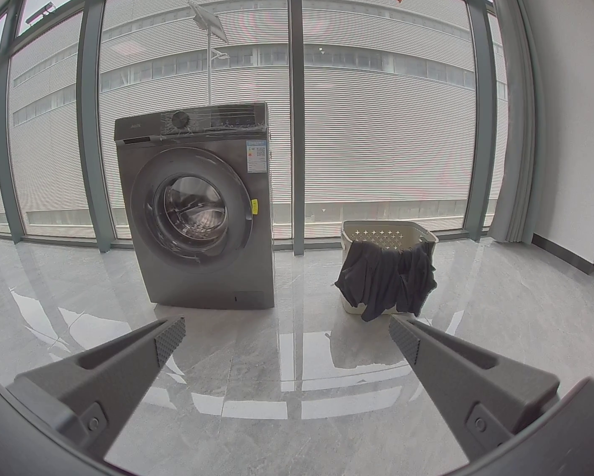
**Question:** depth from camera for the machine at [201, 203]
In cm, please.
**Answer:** roughly 77.8 cm

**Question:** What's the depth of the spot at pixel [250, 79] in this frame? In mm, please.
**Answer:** roughly 1105 mm

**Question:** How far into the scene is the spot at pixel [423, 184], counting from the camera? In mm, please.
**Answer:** roughly 1499 mm

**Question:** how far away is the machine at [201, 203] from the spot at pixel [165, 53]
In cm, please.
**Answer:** roughly 118.1 cm

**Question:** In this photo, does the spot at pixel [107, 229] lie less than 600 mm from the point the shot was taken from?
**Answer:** no

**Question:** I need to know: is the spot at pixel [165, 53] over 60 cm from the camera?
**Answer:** yes

